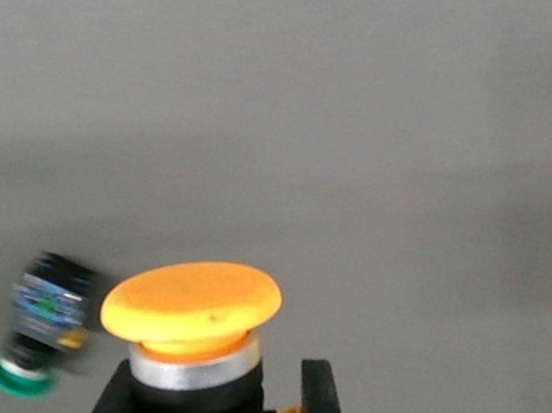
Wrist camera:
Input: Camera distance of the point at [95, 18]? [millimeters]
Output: 314
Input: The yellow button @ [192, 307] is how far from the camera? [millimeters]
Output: 128
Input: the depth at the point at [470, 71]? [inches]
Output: 12.5
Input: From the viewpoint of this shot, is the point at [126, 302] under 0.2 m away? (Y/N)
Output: Y
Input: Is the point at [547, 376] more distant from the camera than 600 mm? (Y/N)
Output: N
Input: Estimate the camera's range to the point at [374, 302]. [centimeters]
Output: 36.9
